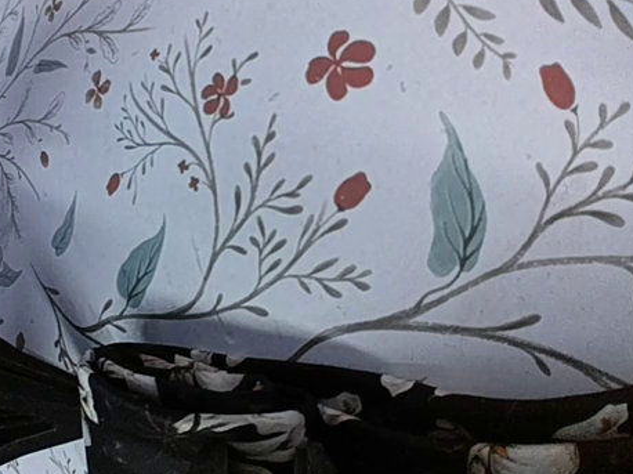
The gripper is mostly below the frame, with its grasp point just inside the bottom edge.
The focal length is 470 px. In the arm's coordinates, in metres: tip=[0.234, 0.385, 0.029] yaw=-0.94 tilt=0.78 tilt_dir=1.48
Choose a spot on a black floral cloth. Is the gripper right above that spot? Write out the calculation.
Black floral cloth: at (438, 471)
Spot straight below the gripper: (304, 435)
Error right in the image ≈ 0.037 m
Error up in the image ≈ 0.005 m (measured in the arm's xy plane; from this camera angle, the point appears below the landing spot)
Image right, in the arm's axes = (cos(yaw), sin(yaw)) = (cos(-0.94), sin(-0.94)) = (0.590, -0.808)
Image up, in the arm's axes = (-sin(yaw), cos(yaw)) = (0.808, 0.590)
Move = error right × image right + error up × image up = 0.037 × (0.590, -0.808) + 0.005 × (0.808, 0.590) = (0.026, -0.027) m
Target = tip + move = (0.234, 0.385) + (0.026, -0.027) = (0.260, 0.358) m
Length of the move = √(0.026² + (-0.027)²) = 0.037 m
Lined up (within 0.02 m)? 0.037 ≥ 0.02, so no
